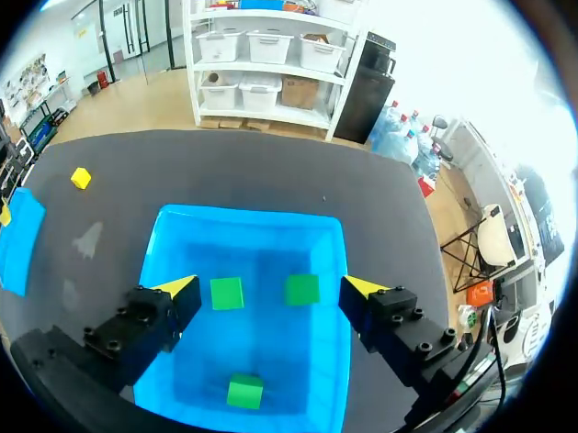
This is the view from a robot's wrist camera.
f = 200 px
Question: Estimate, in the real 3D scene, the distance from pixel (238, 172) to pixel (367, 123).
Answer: roughly 1.436 m

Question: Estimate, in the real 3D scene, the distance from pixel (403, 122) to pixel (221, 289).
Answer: roughly 1.546 m

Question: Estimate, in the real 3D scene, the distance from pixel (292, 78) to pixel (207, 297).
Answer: roughly 1.456 m

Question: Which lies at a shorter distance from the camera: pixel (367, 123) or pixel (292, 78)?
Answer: pixel (292, 78)

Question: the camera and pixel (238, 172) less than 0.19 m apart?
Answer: no

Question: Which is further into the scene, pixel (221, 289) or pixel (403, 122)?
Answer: pixel (403, 122)

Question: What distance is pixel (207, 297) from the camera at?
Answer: roughly 0.183 m

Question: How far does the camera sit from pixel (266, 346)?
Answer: roughly 0.169 m

